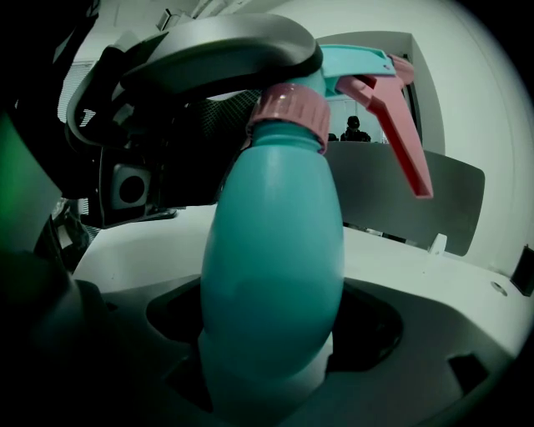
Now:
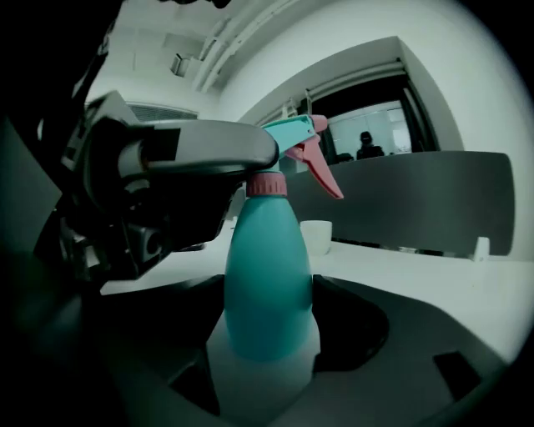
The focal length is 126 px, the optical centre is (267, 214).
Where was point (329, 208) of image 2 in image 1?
hidden
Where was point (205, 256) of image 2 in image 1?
[178, 223]
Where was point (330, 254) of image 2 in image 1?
hidden
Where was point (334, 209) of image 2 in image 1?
hidden
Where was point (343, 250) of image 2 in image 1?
hidden
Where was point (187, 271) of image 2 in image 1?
[160, 237]
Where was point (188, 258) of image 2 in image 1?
[161, 225]
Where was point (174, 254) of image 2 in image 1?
[147, 222]
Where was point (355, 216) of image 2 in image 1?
hidden
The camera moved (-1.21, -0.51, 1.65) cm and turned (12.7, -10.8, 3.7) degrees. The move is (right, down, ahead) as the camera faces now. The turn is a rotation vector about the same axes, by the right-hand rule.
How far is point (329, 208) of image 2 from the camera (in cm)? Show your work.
Same point in image 1: hidden, so can't triangulate
Depth ≈ 38.0 cm
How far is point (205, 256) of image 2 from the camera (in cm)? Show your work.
Same point in image 1: (178, 223)
Lens distortion: too large to triangulate
Depth ≈ 30.6 cm
